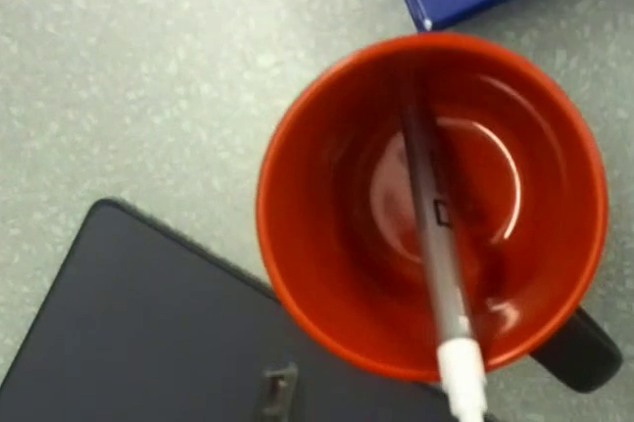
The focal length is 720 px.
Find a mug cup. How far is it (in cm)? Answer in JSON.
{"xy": [332, 239], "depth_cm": 23.5}
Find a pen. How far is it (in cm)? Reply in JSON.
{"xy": [443, 267], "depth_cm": 19.6}
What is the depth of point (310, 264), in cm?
21.0
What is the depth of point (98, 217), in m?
0.28
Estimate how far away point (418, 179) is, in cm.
21.5
